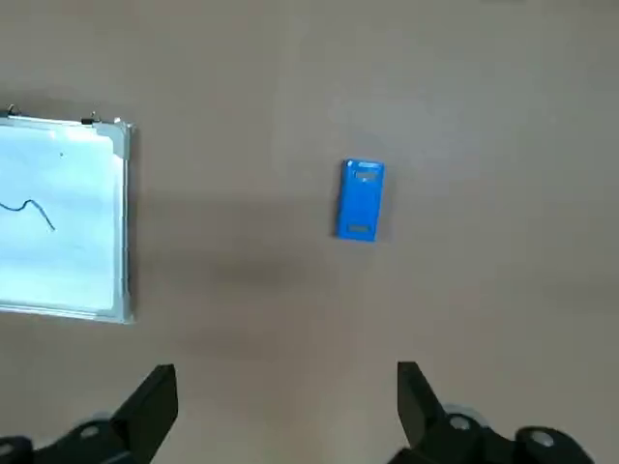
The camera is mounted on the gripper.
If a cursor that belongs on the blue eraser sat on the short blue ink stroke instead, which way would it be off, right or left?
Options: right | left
left
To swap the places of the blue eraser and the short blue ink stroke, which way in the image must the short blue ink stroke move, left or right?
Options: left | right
right
